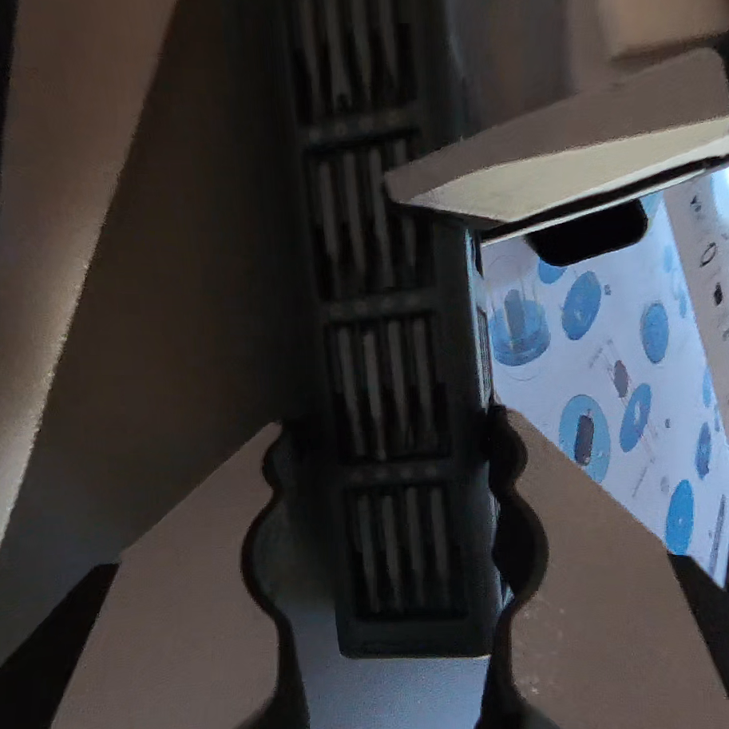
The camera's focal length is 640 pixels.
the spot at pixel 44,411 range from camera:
4.8 inches
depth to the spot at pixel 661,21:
5.3 inches
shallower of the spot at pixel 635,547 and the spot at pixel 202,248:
the spot at pixel 635,547
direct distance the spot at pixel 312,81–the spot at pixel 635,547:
4.5 inches
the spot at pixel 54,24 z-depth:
5.3 inches
